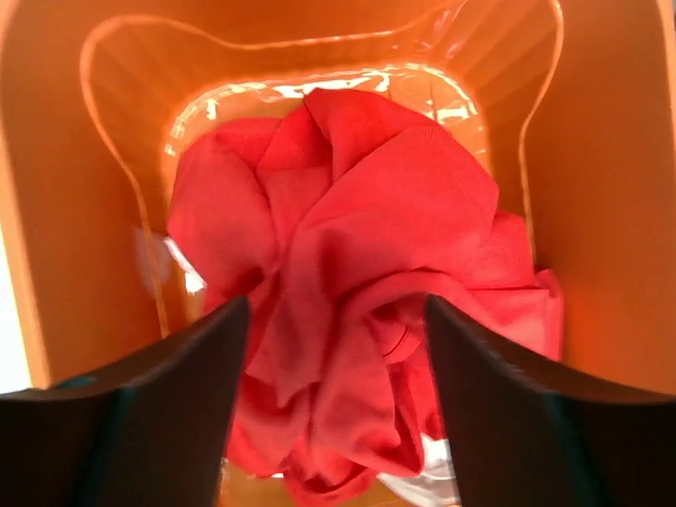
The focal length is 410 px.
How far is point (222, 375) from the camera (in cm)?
12.2
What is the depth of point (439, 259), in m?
0.179
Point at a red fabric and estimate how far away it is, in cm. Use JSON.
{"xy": [336, 211], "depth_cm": 17.1}
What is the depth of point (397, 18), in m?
0.251
